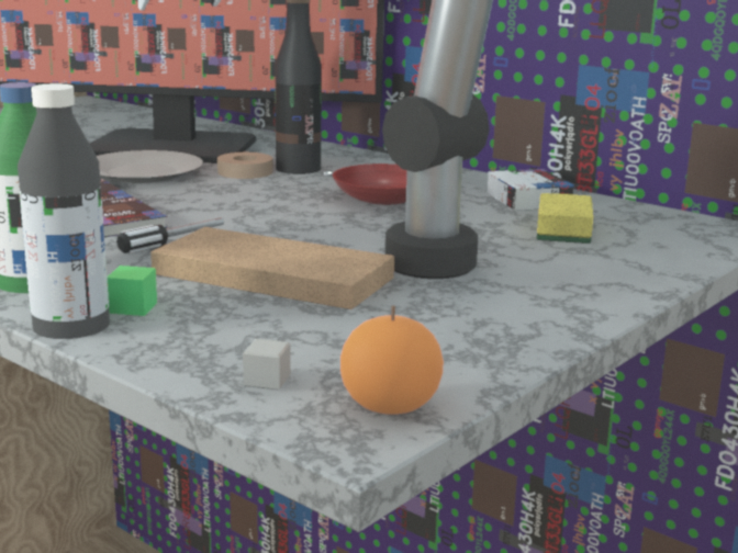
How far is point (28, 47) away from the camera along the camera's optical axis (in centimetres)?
145.7

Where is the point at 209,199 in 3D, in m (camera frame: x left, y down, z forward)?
(0.188, -0.091, 1.220)

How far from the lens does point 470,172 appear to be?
1371 millimetres

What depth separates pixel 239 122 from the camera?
1654 mm

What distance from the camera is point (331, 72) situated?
141.8cm

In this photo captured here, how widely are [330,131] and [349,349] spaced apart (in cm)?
89.3

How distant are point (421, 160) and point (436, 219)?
0.201ft

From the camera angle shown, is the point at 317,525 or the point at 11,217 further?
the point at 317,525

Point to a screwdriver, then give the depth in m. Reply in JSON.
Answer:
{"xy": [157, 235], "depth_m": 1.026}

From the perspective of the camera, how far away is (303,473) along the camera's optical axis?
634 millimetres

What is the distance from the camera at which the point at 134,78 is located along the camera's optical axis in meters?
1.453

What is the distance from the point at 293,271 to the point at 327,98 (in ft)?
1.894

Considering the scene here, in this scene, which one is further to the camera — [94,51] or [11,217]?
[94,51]

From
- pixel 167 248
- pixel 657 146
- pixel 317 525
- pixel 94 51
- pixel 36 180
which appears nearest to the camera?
pixel 36 180

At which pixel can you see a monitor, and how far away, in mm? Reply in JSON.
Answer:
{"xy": [168, 57], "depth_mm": 1438}

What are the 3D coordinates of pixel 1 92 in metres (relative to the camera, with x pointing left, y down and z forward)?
(0.311, -0.155, 0.872)

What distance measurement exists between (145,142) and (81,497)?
3.086 feet

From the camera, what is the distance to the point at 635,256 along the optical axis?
1.042 metres

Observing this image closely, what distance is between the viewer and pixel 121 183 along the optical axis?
128.2 centimetres

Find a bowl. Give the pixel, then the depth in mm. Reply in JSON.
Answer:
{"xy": [373, 179], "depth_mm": 1275}
